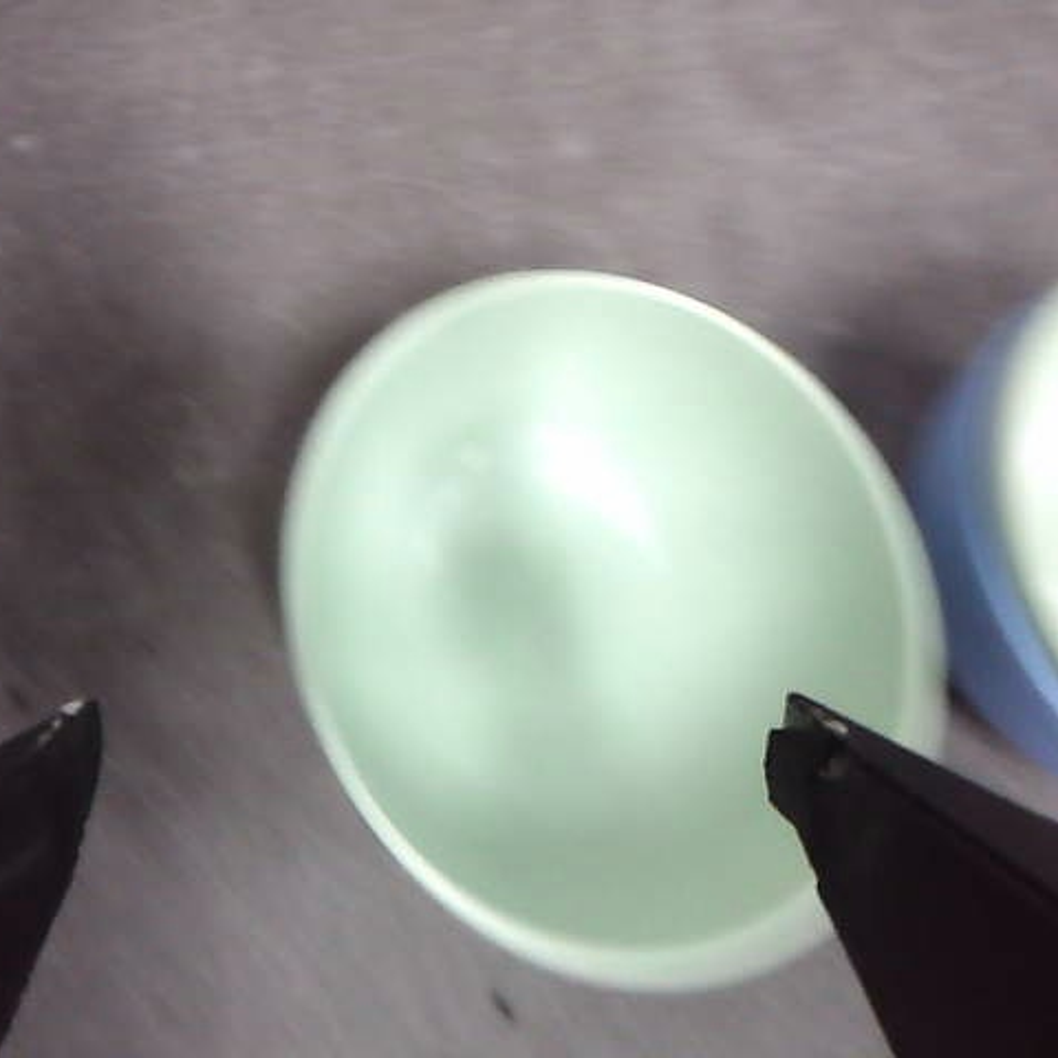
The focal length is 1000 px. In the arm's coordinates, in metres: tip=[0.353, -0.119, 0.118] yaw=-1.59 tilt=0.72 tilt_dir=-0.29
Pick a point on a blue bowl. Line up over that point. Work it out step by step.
Blue bowl: at (1006, 666)
Spot straight below the gripper: (372, 773)
Error right in the picture ≈ 0.149 m
Error up in the picture ≈ 0.028 m
Picture right, in the arm's axes = (cos(yaw), sin(yaw)) = (cos(-1.59), sin(-1.59)) = (-0.019, -1.000)
Picture up, in the arm's axes = (-sin(yaw), cos(yaw)) = (1.000, -0.019)
Move = error right × picture right + error up × picture up = 0.149 × (-0.019, -1.000) + 0.028 × (1.000, -0.019) = (0.025, -0.150) m
New position = tip + move = (0.353, -0.119) + (0.025, -0.150) = (0.378, -0.269) m
Distance to move = √(0.025² + (-0.150)²) = 0.152 m
Lined up before the move (within 0.02 m)? 0.152 ≥ 0.02, so no
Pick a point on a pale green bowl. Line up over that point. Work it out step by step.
Pale green bowl: at (589, 527)
Spot straight below the gripper: (372, 773)
Error right in the picture ≈ 0.062 m
Error up in the picture ≈ 0.066 m
Picture right, in the arm's axes = (cos(yaw), sin(yaw)) = (cos(-1.59), sin(-1.59)) = (-0.019, -1.000)
Picture up, in the arm's axes = (-sin(yaw), cos(yaw)) = (1.000, -0.019)
Move = error right × picture right + error up × picture up = 0.062 × (-0.019, -1.000) + 0.066 × (1.000, -0.019) = (0.065, -0.063) m
New position = tip + move = (0.353, -0.119) + (0.065, -0.063) = (0.418, -0.182) m
Distance to move = √(0.065² + (-0.063)²) = 0.091 m
Lined up before the move (within 0.02 m)? 0.091 ≥ 0.02, so no
